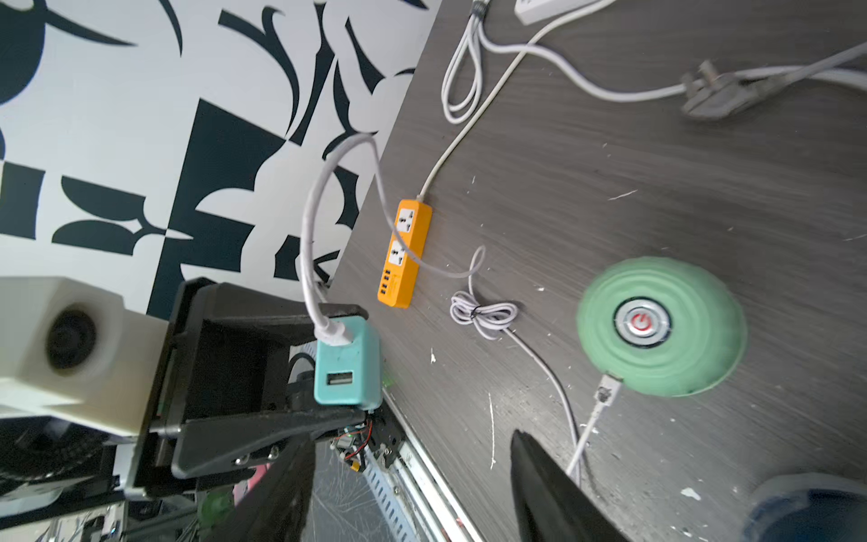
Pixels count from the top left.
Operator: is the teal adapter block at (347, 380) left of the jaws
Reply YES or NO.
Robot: YES
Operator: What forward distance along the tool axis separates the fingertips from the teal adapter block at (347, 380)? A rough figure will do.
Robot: It's 5 centimeters.
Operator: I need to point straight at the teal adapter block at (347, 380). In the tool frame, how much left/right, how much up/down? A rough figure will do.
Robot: Move 3 centimeters to the left and 2 centimeters down.
